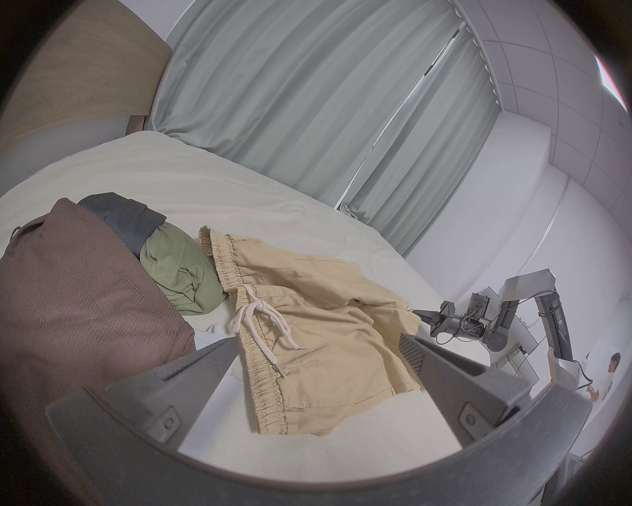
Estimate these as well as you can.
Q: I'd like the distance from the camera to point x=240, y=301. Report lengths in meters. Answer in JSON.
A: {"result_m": 0.199}
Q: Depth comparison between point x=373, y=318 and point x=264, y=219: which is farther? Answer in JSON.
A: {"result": "point x=264, y=219"}
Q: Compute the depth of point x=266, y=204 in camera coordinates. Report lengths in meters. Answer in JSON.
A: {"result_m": 0.587}
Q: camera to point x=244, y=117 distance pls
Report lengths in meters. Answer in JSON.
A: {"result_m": 0.755}
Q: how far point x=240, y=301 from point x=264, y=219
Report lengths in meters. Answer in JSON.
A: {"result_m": 0.321}
